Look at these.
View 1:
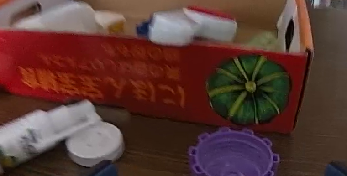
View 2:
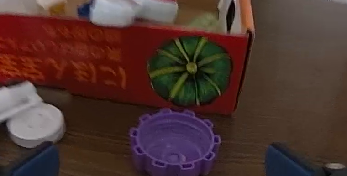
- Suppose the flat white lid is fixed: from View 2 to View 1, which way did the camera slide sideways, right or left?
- Left
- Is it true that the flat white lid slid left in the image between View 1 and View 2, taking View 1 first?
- Yes
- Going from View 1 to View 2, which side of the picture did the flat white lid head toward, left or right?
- Left
